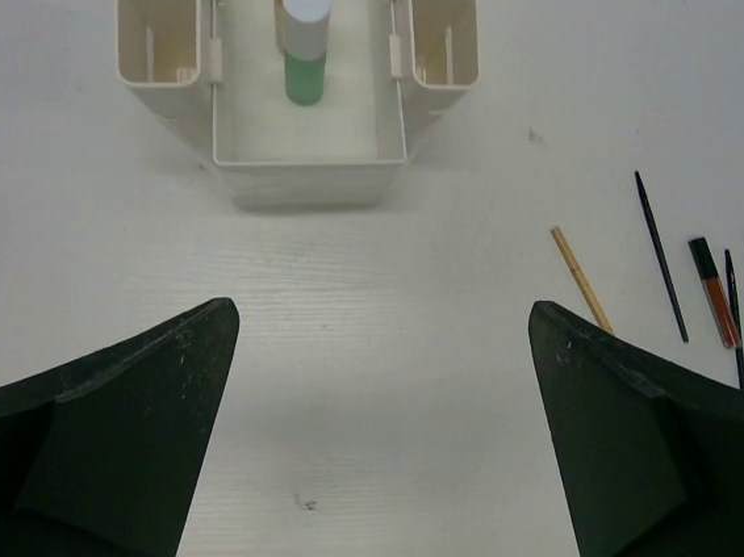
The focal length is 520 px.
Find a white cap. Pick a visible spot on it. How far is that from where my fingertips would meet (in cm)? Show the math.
Where the fingertips would meet: pixel (383, 308), depth: about 14.9 cm
White cap: pixel (306, 1), depth: about 31.5 cm
Ahead = object depth - fingertip depth = 31.5 - 14.9 = 16.6 cm
Right of the fingertips: about -5.4 cm
Down from the fingertips: about -17.0 cm
Straight-line distance = sqrt(ahead^2 + right^2 + down^2) = sqrt(16.6^2 + (-5.4)^2 + (-17.0)^2) = 24.4 cm
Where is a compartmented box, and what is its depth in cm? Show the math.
Pixel: (201, 61)
Opposite edges: (118, 66), (477, 66)
Span in the image = 477 - 118 = 359 px
Actual span: about 20.5 cm
Distance = focal length * actual span / span in the image = 520 * 20.5 / 359 = 29.7 cm
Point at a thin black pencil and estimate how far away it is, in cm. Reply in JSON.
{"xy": [642, 192], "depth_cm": 47.1}
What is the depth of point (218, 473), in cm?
36.3
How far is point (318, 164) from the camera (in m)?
0.32
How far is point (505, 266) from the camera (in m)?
0.43
